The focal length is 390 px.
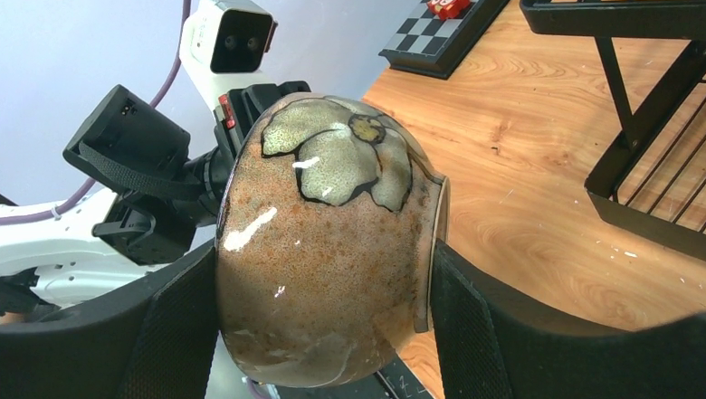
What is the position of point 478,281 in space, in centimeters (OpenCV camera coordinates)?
(3.2, 2.1, 9.9)

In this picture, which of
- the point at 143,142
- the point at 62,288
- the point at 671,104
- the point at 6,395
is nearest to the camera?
the point at 6,395

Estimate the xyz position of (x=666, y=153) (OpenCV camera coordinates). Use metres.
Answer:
(0.282, -0.042, 0.352)

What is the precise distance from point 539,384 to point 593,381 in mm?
11

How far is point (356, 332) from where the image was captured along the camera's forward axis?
11.9 cm

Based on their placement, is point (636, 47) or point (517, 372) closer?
point (517, 372)

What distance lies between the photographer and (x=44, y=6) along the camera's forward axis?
518 mm

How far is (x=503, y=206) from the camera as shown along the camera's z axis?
1.420 ft

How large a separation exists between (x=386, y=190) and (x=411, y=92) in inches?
22.25

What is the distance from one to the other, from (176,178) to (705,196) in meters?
0.424

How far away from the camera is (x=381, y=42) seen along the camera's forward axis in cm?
76.9

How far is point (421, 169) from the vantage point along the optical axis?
132 millimetres

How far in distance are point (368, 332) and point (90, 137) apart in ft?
0.795

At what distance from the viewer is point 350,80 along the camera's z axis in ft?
2.529

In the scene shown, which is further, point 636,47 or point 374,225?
point 636,47

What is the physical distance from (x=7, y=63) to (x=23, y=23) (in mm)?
61

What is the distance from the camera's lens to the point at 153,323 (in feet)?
0.278

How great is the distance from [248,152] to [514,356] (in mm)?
91

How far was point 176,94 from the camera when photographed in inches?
25.18

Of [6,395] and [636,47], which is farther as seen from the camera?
[636,47]

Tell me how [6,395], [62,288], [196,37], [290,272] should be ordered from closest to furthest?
[6,395] < [290,272] < [196,37] < [62,288]

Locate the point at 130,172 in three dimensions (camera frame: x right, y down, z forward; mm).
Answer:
(-153, -19, 264)

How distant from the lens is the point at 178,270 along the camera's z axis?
10.6cm
